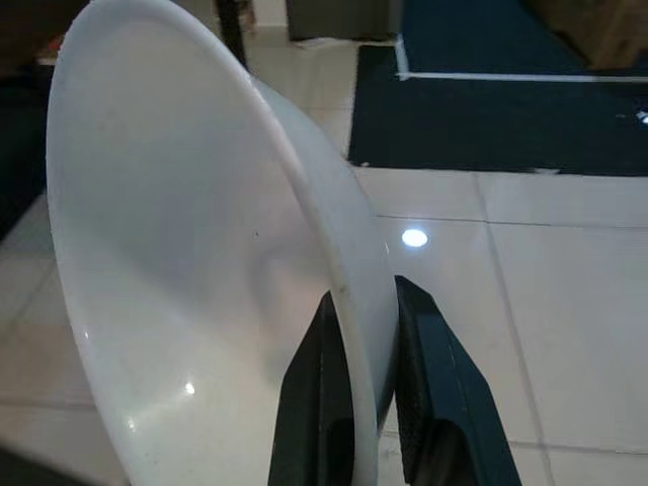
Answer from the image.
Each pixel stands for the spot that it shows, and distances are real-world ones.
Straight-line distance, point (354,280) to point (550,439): 83 cm.
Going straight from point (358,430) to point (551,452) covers 81 cm.
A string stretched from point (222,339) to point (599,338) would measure 90 cm.
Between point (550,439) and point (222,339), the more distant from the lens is point (550,439).
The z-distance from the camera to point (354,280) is 6 cm.
